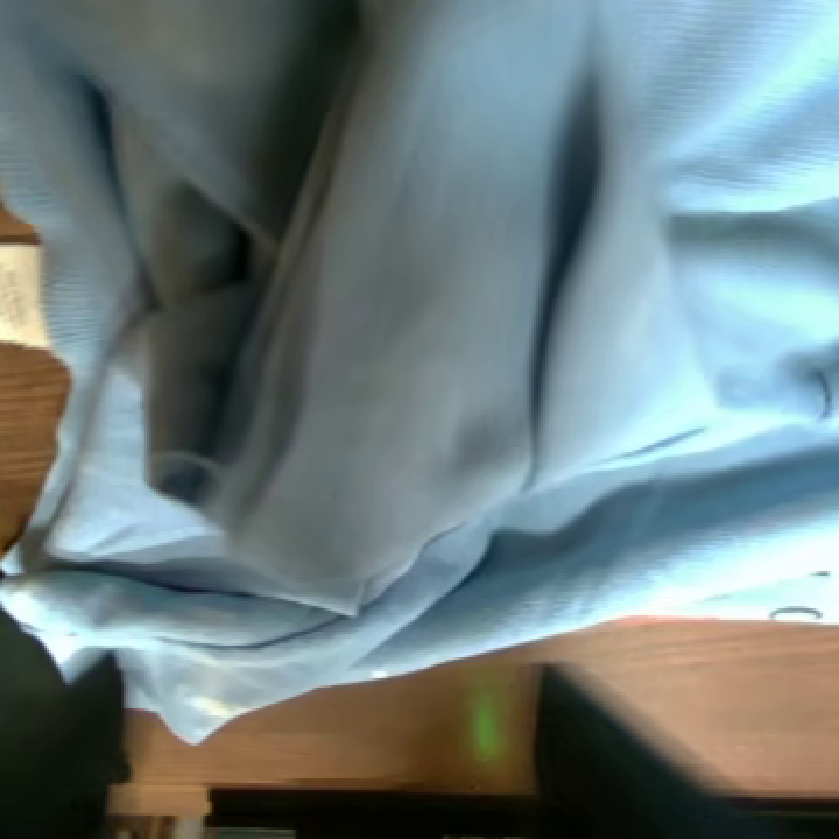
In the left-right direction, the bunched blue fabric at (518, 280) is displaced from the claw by 2.7 cm right.
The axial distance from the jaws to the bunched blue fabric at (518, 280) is 3.5 cm.
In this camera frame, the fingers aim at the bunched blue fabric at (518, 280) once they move up.
